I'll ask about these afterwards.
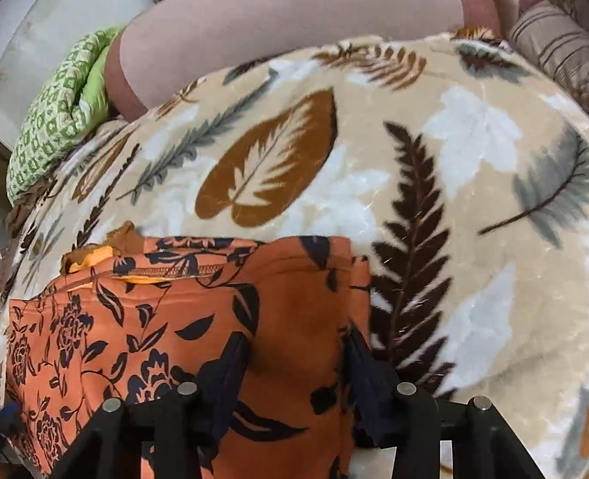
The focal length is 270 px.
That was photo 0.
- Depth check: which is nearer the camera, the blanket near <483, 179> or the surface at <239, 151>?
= blanket near <483, 179>
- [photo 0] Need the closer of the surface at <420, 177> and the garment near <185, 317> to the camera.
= garment near <185, 317>
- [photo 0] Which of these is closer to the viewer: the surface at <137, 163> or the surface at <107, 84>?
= surface at <137, 163>
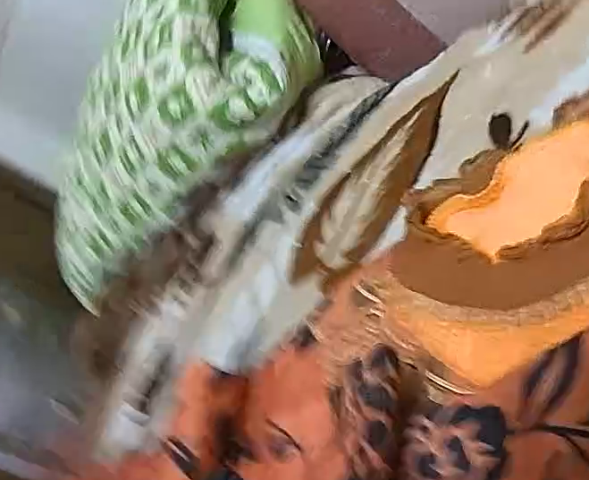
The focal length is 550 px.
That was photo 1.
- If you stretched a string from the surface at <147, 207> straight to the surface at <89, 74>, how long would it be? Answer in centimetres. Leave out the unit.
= 58
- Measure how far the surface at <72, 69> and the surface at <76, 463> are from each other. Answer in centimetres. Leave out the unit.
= 75
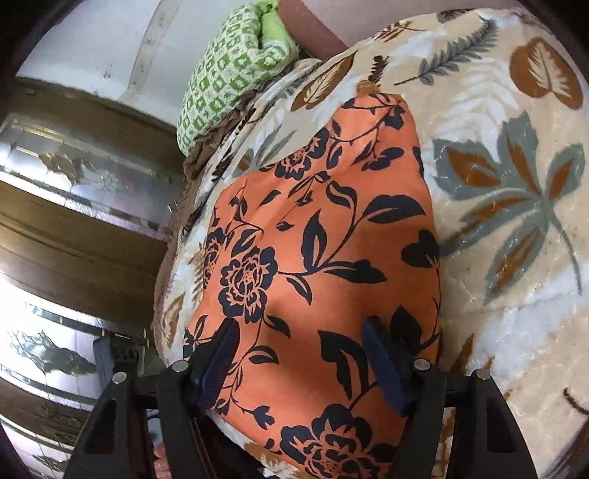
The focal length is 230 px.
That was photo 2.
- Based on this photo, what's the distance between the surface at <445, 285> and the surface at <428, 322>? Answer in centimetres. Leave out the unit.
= 4
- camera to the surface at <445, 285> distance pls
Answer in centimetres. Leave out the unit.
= 12
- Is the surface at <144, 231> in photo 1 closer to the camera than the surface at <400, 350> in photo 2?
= No
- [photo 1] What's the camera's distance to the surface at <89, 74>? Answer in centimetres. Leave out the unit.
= 101
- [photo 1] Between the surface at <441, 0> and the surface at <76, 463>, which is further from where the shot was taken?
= surface at <76, 463>
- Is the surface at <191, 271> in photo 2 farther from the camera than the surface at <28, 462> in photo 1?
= No
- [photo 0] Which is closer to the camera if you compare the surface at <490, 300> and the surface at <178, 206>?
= surface at <490, 300>
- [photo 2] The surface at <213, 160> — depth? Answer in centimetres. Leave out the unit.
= 56
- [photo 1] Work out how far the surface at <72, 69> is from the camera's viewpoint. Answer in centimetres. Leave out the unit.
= 101
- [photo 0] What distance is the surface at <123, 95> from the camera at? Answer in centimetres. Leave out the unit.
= 43
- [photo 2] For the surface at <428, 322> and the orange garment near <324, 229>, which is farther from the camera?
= orange garment near <324, 229>
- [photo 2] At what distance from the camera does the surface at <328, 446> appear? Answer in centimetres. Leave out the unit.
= 10
